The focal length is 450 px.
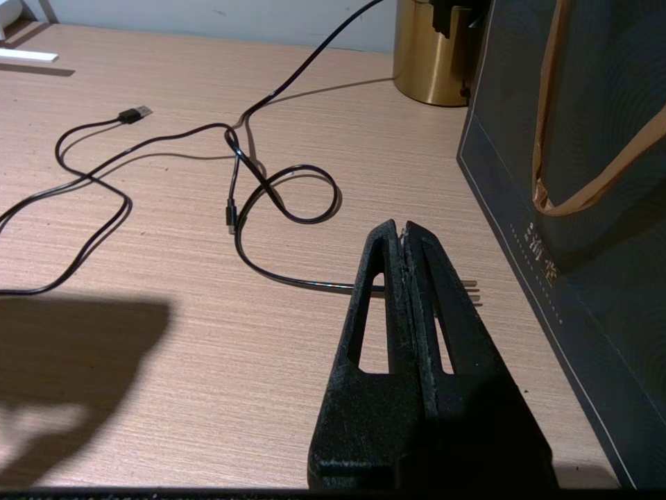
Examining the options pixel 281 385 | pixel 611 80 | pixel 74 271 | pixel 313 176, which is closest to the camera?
pixel 611 80

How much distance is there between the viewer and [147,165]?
1.467 feet

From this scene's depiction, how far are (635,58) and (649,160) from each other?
0.05 m

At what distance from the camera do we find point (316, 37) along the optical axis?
2.016 feet

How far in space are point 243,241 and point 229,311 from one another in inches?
2.75

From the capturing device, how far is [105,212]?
1.326 feet

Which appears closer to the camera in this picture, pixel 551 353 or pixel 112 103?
pixel 551 353

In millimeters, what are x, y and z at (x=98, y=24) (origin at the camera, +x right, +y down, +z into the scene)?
(-333, -321, 657)

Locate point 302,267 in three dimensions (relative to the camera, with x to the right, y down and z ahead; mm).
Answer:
(-24, 14, 361)

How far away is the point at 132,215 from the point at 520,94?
1.085 ft

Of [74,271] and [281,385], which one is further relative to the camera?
[74,271]

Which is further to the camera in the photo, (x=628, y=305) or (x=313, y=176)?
(x=313, y=176)

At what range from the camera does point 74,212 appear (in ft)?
1.33

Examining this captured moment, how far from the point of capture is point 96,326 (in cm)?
32.7

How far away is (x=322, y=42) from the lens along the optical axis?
0.62 m

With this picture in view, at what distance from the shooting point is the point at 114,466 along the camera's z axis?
0.861 feet

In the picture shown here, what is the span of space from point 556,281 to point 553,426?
3.75 inches

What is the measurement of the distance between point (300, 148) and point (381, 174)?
9.1cm

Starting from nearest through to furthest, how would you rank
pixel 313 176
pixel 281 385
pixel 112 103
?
pixel 281 385 < pixel 313 176 < pixel 112 103

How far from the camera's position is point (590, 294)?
265 millimetres

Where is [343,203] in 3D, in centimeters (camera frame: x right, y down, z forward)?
(1.0, -4.3, 41.1)

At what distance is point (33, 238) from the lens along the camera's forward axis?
1.262ft

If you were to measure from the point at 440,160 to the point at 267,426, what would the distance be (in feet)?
1.00
